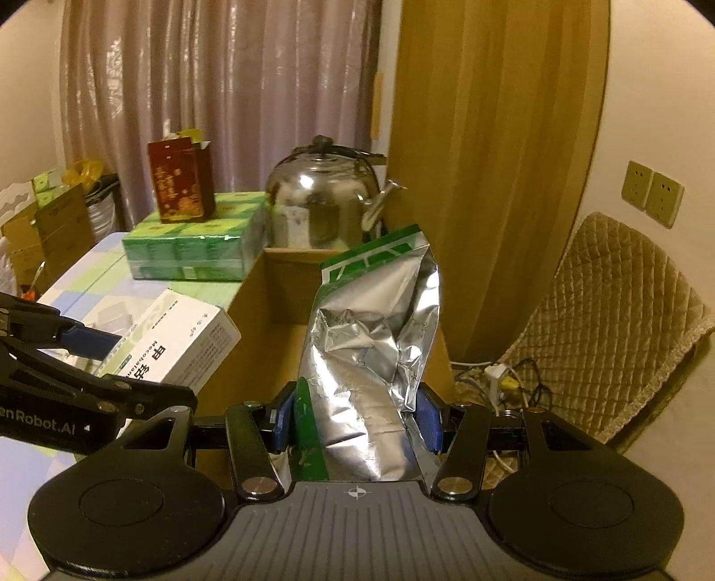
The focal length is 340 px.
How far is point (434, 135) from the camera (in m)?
0.62
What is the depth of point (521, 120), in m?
0.58
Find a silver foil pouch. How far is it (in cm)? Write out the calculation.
Pixel: (376, 307)
Edges: (304, 346), (426, 359)
Size in the image = √((426 − 304)² + (359 − 346)²) = 123 px
True size ≈ 4.7 cm
Depth = focal length × true size ÷ size in the image = 340 × 4.7 ÷ 123 = 13.0 cm
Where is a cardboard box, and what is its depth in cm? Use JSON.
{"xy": [271, 305], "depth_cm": 48.4}
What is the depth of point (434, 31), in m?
0.48
